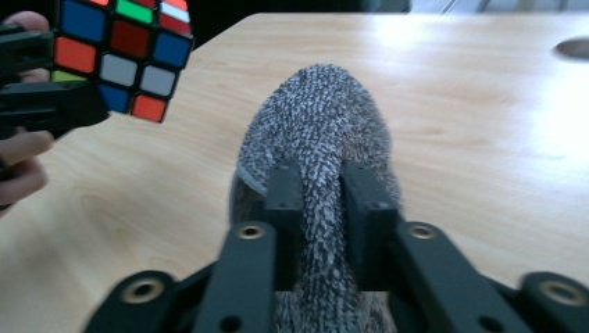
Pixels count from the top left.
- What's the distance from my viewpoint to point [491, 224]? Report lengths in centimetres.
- 19.5 centimetres.
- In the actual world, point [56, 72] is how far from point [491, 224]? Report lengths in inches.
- 10.4 inches.
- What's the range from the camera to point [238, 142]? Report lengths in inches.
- 12.9 inches.
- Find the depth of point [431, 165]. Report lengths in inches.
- 9.5 inches.
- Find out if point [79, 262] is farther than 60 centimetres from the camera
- No.
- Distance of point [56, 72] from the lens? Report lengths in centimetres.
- 14.7 centimetres.
